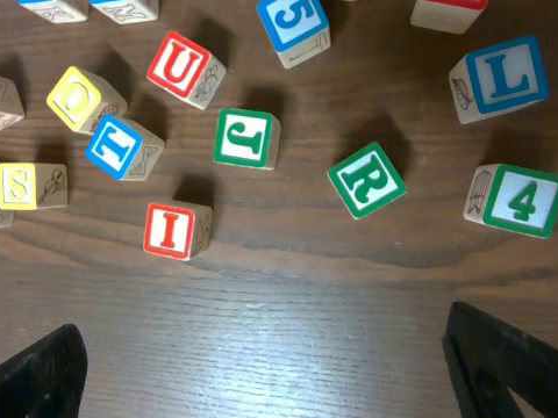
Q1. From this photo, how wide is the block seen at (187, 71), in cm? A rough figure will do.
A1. Around 4cm.

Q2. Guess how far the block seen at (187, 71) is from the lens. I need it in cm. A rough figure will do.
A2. Around 21cm.

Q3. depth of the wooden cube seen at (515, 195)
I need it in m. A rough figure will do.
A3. Around 0.18m.

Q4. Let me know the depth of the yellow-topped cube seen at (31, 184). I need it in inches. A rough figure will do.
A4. Around 9in.

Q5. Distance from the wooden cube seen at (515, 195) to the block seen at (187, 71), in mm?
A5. Around 178mm.

